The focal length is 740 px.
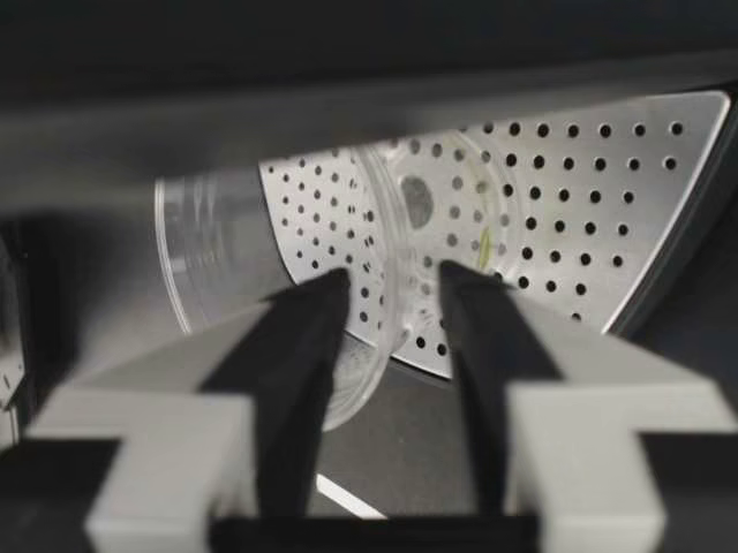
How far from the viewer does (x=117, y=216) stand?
1.482 ft

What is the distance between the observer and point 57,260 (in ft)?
1.73

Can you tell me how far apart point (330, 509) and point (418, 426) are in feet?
0.27

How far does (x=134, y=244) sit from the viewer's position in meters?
0.44

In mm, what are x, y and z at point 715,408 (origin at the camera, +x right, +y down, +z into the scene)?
(30, 10, 62)

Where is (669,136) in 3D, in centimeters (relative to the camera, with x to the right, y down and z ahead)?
(7.4, -3.7, 18.0)

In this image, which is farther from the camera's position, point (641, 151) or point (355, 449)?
point (355, 449)

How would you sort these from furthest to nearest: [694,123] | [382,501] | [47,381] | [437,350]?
[47,381]
[382,501]
[437,350]
[694,123]

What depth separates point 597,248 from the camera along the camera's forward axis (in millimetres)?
199

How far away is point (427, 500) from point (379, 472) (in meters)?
0.03

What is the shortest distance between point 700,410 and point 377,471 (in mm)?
271

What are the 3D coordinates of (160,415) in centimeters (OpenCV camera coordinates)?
(-1.8, 1.1, 6.4)

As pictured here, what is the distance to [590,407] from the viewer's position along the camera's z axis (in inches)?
2.48

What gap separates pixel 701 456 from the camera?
0.185 feet

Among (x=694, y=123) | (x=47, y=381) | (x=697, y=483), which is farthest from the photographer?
(x=47, y=381)

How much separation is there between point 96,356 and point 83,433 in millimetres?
475

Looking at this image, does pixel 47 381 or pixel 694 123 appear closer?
pixel 694 123

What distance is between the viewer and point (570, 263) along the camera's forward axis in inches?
8.10

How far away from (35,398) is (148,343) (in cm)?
21.1

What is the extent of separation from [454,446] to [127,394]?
233 millimetres

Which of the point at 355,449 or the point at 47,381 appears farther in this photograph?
the point at 47,381

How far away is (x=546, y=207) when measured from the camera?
8.18 inches

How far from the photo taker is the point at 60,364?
556 millimetres
